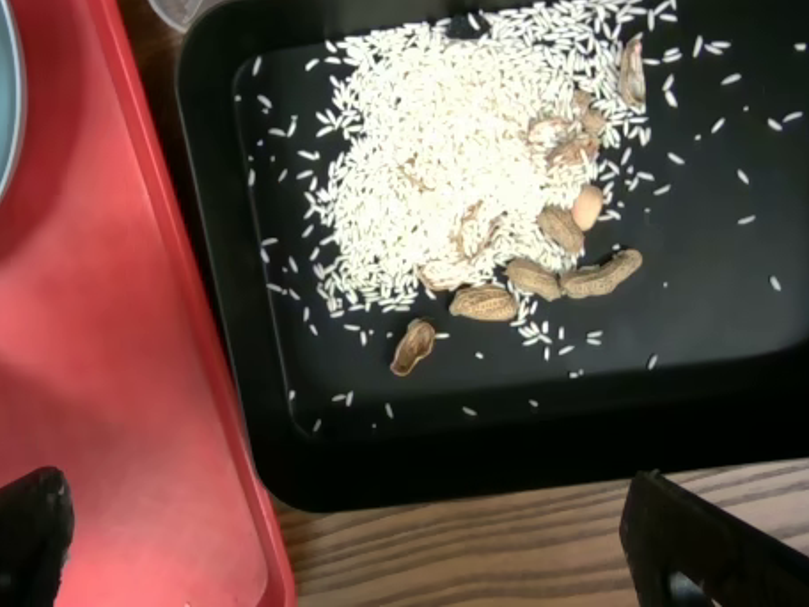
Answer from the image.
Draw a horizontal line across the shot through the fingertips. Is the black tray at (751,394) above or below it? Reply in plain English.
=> In the shot, the black tray at (751,394) is above the fingertips.
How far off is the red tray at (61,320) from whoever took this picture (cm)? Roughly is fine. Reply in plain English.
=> The estimated depth of the red tray at (61,320) from the camera is 25cm.
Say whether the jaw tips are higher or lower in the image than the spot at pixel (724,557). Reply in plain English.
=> In the image, the jaw tips appear higher than the spot at pixel (724,557).
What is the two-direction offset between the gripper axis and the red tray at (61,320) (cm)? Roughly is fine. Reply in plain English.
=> The in-plane displacement from the gripper axis to the red tray at (61,320) amounts to 12cm left and 5cm down.
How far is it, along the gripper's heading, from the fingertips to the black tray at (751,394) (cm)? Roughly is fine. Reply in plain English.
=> Ignoring sideways offset, the black tray at (751,394) is ahead of the fingertips along the approach axis by 13cm.
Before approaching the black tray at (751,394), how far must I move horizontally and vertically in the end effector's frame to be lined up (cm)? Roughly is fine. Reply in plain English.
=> The in-plane displacement from the gripper axis to the black tray at (751,394) amounts to 17cm right and 7cm down.
